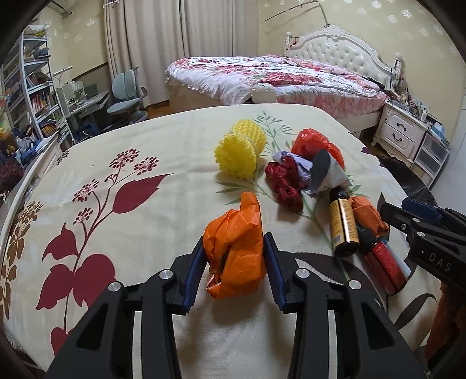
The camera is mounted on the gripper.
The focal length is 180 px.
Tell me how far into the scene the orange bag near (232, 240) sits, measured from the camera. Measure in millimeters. It's 99 millimeters away.
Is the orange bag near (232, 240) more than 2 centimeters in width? Yep
